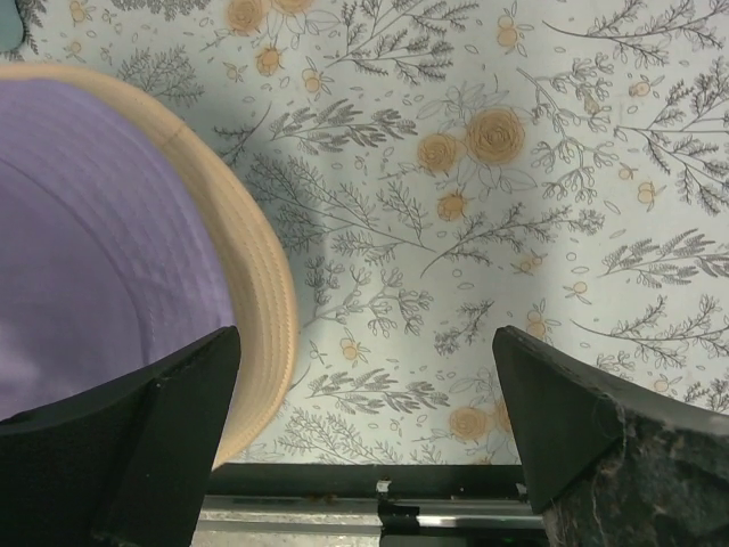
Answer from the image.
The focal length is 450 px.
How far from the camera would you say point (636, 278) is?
30.6 centimeters.

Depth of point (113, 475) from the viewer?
7.7 centimeters.

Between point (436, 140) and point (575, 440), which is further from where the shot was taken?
Point (436, 140).

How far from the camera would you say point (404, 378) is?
34.4 centimeters.

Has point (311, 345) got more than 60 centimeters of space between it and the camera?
No.

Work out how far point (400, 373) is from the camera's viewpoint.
34.4 centimeters.

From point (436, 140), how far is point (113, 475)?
29.0 centimeters.

